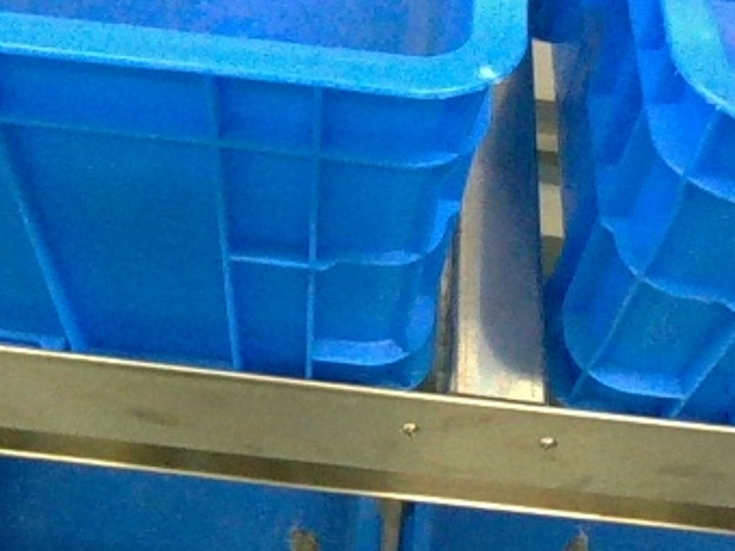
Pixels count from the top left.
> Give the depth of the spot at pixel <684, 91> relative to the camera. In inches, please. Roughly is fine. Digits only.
10
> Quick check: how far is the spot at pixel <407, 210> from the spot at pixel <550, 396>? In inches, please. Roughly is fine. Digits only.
5
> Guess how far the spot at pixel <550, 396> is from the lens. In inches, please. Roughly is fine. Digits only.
14
